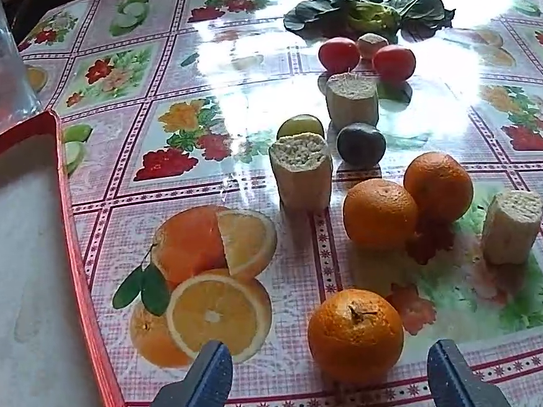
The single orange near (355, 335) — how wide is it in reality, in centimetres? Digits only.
3.4
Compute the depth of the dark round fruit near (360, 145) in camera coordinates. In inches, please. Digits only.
8.0
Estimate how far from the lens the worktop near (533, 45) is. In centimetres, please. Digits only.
33.9
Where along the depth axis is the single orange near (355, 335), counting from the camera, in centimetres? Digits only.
12.5
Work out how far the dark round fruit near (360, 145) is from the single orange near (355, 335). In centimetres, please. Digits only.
11.7
